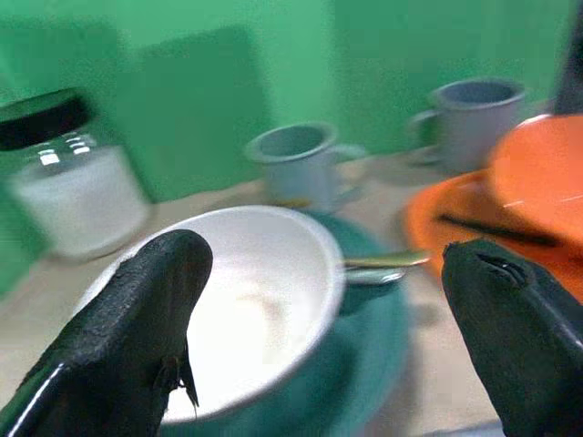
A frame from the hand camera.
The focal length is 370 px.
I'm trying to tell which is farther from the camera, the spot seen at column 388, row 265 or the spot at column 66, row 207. spot at column 66, row 207
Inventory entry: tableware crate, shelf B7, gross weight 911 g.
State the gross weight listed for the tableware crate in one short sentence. The tableware crate's gross weight is listed as 911 g.
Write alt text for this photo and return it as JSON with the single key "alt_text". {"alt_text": "Black gripper fingers in front of a table set with a white bowl on a teal plate, orange dishes, two mugs and a jar, against a green wall."}
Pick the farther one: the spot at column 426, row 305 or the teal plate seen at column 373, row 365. spot at column 426, row 305
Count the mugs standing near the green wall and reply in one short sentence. There are two mugs near the green wall.
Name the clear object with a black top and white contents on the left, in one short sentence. It is a jar with a black lid.
